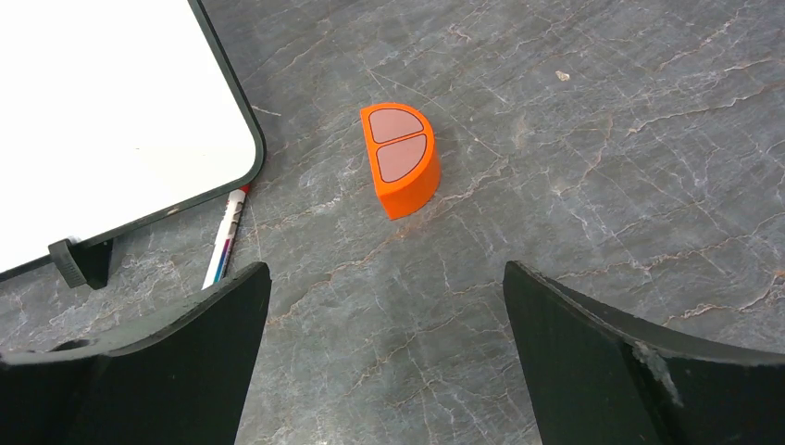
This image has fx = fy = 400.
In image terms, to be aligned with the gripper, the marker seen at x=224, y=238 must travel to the right.
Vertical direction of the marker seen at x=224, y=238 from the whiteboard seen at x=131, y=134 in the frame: down
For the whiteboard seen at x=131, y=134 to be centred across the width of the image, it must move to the right.
